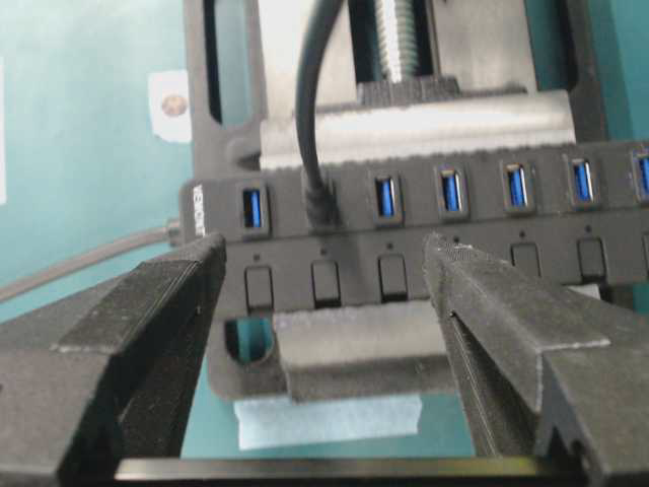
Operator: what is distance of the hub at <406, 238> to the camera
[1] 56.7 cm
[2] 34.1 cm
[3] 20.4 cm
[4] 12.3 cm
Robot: [3]
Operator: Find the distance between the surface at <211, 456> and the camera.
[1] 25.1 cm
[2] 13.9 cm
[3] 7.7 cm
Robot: [1]
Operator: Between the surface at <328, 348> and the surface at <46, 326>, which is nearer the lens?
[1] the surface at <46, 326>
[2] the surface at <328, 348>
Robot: [1]
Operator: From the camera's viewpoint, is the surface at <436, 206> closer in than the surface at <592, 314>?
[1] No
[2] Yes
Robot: [1]
